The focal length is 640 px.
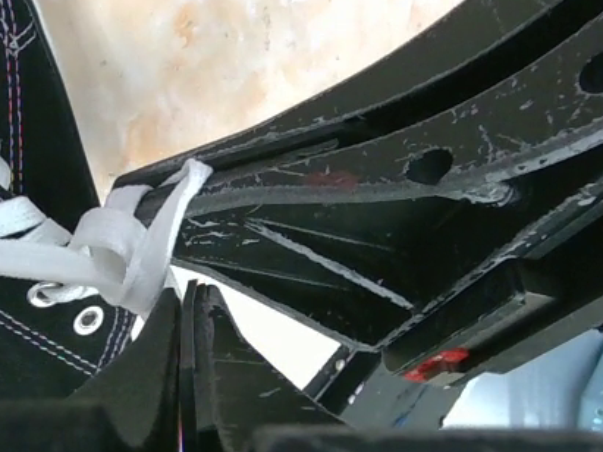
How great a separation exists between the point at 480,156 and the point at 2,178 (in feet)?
0.35

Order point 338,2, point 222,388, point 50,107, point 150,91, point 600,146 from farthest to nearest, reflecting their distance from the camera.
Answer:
point 338,2
point 150,91
point 50,107
point 600,146
point 222,388

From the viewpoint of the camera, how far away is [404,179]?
0.437 ft

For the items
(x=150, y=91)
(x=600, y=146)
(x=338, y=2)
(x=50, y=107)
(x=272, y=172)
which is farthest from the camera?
(x=338, y=2)

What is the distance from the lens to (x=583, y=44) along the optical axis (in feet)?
0.40

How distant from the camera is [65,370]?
17.5 cm

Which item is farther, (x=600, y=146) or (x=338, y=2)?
(x=338, y=2)

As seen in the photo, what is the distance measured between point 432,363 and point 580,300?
0.136 feet

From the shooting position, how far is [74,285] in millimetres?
159

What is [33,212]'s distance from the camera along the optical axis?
0.481ft

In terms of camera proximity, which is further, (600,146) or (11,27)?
(11,27)

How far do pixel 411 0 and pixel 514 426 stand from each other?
1.563 feet

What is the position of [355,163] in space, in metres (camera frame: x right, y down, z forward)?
(0.011, -0.013, 0.139)

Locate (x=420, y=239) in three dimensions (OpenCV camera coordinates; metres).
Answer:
(0.029, 0.003, 0.165)

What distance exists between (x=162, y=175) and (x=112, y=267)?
2.6 cm

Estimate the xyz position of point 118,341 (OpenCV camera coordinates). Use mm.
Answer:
(-55, 35, 186)

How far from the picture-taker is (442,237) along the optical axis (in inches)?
6.26

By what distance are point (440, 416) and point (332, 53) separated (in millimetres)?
313

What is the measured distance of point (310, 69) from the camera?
308mm

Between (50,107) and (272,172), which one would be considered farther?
(50,107)

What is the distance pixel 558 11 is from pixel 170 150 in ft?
0.49

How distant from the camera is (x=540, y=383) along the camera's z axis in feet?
2.41

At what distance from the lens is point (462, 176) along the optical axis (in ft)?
0.42
